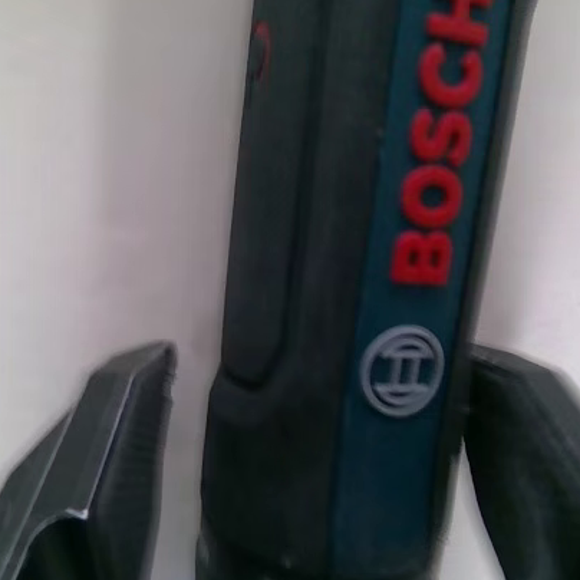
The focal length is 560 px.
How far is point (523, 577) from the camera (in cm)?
7.5
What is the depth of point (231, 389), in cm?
8.2
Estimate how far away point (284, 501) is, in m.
0.076
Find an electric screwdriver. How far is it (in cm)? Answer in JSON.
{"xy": [382, 72], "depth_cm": 6.3}
